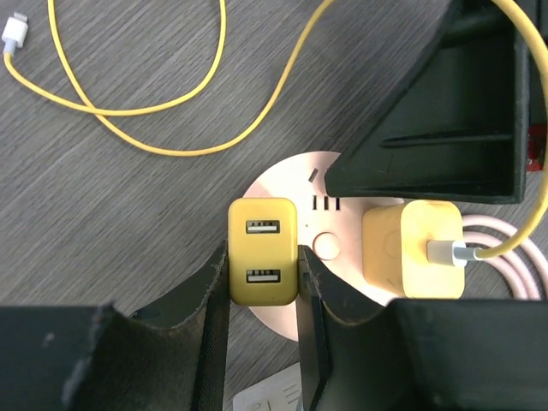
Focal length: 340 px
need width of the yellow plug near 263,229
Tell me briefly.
roughly 2.6 cm

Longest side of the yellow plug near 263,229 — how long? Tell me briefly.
It's 4.1 cm long.

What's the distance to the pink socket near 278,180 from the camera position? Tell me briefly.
Around 18.0 cm.

